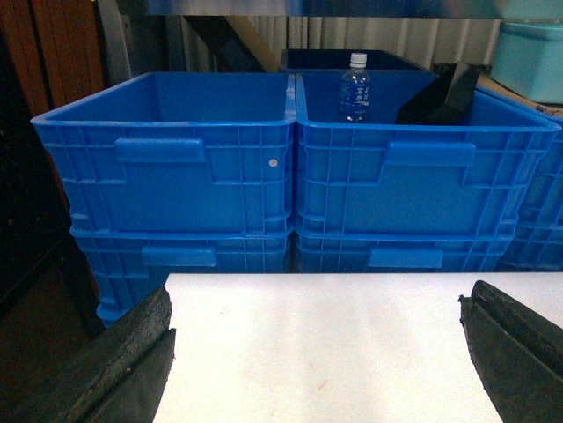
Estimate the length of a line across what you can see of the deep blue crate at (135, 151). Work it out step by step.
True size ≈ 29.5 cm
Opposite edges: (48, 150), (291, 154)
Size in pixels = √((291 − 48)² + (154 − 150)²) = 243 px
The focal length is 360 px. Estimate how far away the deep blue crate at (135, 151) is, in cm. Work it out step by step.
Depth = focal length × true size / size in pixels = 360 × 29.5 / 243 = 43.7 cm
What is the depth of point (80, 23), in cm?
70.5
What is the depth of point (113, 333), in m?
0.080
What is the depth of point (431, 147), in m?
0.410
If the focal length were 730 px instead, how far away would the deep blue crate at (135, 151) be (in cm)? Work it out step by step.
Depth = focal length × true size / size in pixels = 730 × 29.5 / 243 = 88.6 cm
